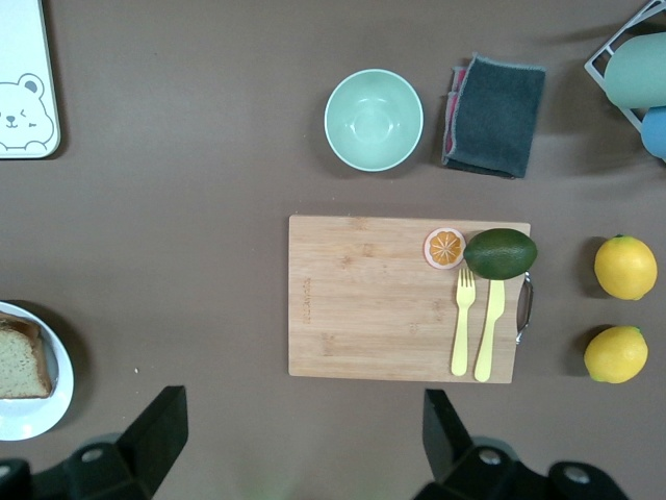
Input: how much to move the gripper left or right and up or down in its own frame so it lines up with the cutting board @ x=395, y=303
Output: 100 mm right and 60 mm down
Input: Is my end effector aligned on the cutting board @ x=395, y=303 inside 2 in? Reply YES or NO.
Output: NO
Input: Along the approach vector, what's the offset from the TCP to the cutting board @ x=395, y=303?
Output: 399 mm
